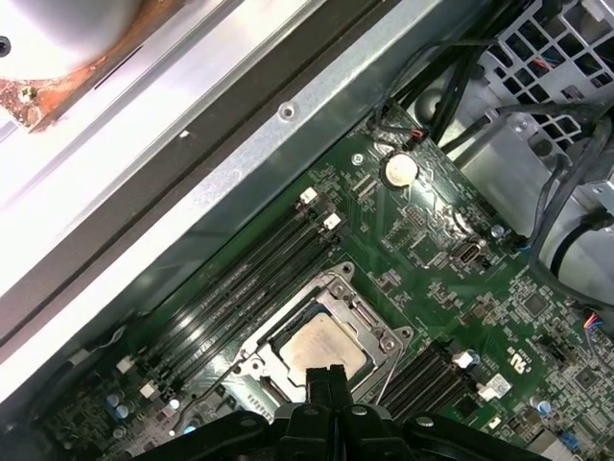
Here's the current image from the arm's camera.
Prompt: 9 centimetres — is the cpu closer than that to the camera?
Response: no

